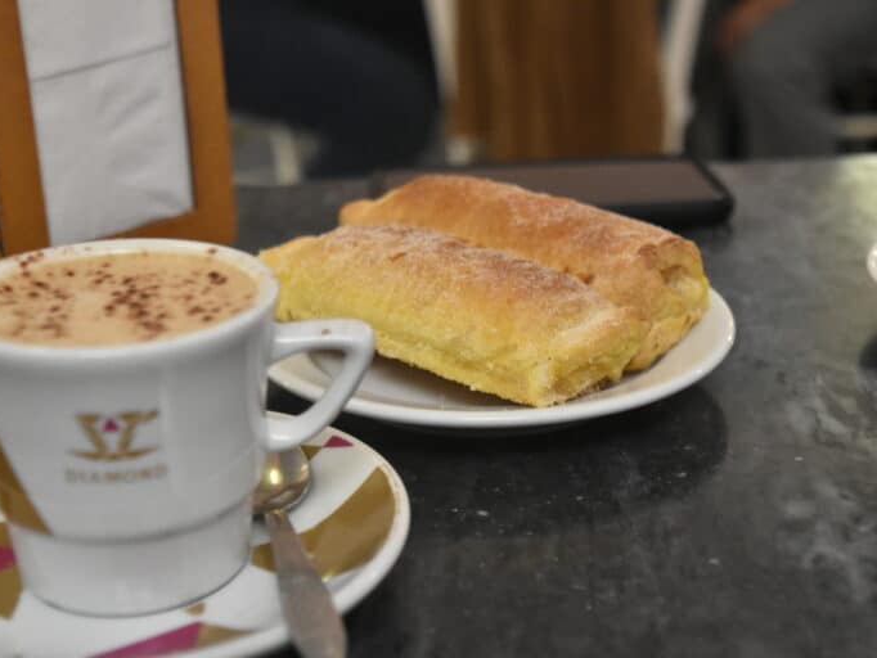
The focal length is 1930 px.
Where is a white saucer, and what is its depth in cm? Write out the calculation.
Location: (489, 410)
Opposite edges: (273, 379), (728, 352)
Apparent size = √((728 − 273)² + (379 − 352)²) = 456 px
Actual size ≈ 14.7 cm
Distance = focal length × actual size ÷ apparent size = 1930 × 14.7 ÷ 456 = 62.2 cm
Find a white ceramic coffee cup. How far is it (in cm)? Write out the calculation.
Location: (136, 441)
Opposite edges: (1, 510), (364, 325)
Apparent size = √((364 − 1)² + (510 − 325)²) = 407 px
Actual size ≈ 10.3 cm
Distance = focal length × actual size ÷ apparent size = 1930 × 10.3 ÷ 407 = 48.8 cm
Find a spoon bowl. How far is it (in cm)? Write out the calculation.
Location: (282, 481)
Opposite edges: (259, 513), (302, 451)
Apparent size = √((302 − 259)² + (513 − 451)²) = 75 px
Actual size ≈ 2.1 cm
Distance = focal length × actual size ÷ apparent size = 1930 × 2.1 ÷ 75 = 54.0 cm
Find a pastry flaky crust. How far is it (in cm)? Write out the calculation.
Location: (461, 311)
Opposite edges: (260, 253), (626, 357)
Apparent size = √((626 − 260)² + (357 − 253)²) = 380 px
Actual size ≈ 12.3 cm
Distance = focal length × actual size ÷ apparent size = 1930 × 12.3 ÷ 380 = 62.5 cm
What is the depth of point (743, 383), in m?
0.65
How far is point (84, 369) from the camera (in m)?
0.47
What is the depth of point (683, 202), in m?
0.81
